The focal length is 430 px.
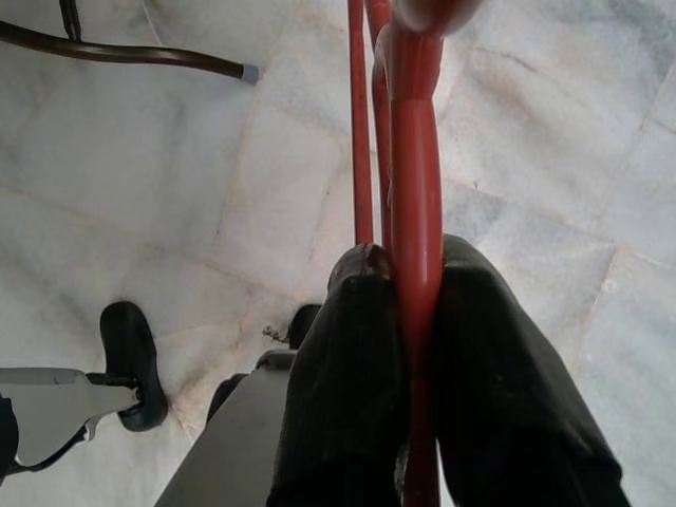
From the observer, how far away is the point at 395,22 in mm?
69

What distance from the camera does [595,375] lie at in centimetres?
64.9

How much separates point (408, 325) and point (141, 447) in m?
0.728

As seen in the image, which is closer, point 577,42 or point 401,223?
point 401,223

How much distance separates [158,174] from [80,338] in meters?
0.281

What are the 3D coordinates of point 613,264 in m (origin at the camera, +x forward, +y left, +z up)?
(0.650, -0.420, -0.024)

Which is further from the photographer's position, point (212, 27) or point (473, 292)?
point (212, 27)

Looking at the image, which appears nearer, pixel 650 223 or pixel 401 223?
pixel 401 223

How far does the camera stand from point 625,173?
65.1 cm

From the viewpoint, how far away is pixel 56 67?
68.2 centimetres

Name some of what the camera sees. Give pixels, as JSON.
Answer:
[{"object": "red hanger", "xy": [415, 157]}]

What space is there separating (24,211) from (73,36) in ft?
0.969

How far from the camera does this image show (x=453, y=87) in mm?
660

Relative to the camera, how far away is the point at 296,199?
0.657 metres

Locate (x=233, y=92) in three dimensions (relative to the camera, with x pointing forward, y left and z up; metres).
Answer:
(0.666, 0.157, 0.241)

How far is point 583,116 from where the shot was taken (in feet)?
2.147

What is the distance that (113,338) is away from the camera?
0.642 meters

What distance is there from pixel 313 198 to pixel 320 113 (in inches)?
5.13
